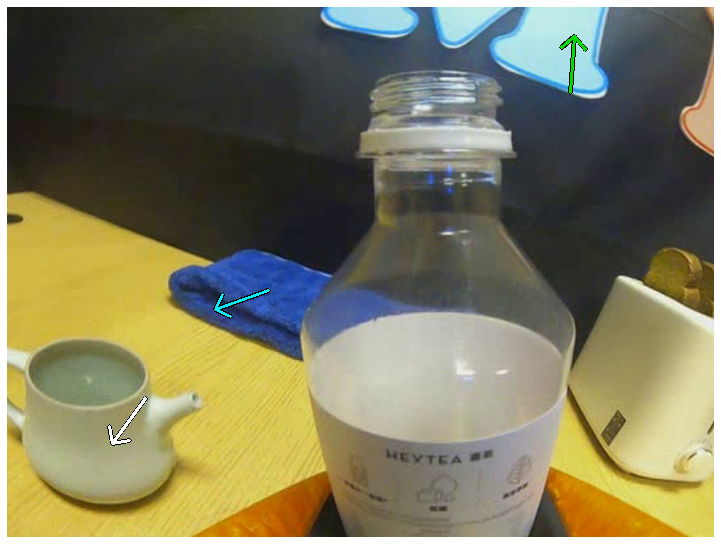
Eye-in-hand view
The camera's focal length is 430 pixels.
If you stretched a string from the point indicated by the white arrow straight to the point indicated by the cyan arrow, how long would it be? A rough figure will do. 10 inches.
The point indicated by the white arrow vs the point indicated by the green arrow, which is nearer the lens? The point indicated by the white arrow.
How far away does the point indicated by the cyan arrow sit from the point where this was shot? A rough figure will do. 15 inches.
